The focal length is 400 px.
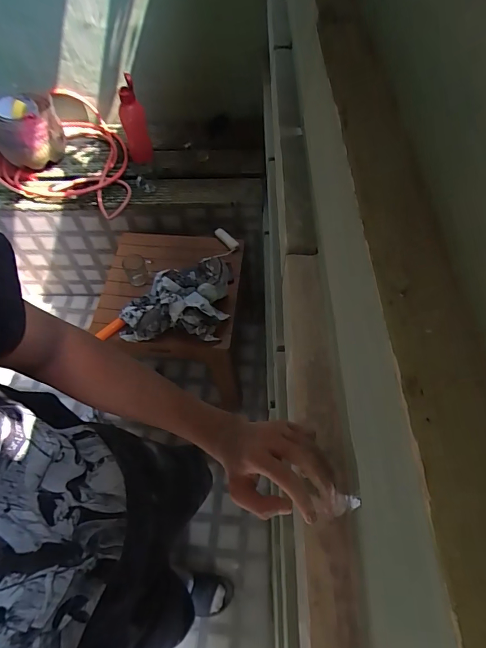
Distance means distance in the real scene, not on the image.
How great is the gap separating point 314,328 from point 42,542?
359mm

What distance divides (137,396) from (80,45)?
1.345m

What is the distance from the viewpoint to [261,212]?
4.650 ft

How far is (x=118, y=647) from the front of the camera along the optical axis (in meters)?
0.454

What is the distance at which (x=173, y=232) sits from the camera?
1.474 meters

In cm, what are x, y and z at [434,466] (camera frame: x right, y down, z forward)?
(6.7, 5.0, 14.1)

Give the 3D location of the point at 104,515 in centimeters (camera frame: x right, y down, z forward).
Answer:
(-15.0, 20.8, 43.7)

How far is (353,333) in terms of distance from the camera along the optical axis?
47.7 centimetres

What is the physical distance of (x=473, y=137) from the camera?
0.234 meters

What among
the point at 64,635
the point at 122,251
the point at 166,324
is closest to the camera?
the point at 64,635

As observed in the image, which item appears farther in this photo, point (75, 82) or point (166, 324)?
point (75, 82)

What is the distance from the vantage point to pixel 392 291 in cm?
18.2

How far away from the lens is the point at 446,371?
0.163 meters

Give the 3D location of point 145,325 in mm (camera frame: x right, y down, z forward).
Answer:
(-281, 4, 1157)

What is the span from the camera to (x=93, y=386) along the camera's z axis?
0.455m

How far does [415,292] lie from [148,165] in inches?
57.40

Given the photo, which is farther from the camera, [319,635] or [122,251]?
[122,251]

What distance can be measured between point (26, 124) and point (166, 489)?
1272 mm

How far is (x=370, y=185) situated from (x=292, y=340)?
30.7 centimetres

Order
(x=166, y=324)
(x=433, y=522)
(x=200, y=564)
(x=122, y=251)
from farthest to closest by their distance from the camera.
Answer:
1. (x=122, y=251)
2. (x=200, y=564)
3. (x=166, y=324)
4. (x=433, y=522)

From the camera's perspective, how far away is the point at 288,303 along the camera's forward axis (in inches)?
22.16

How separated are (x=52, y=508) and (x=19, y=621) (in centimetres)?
9.3
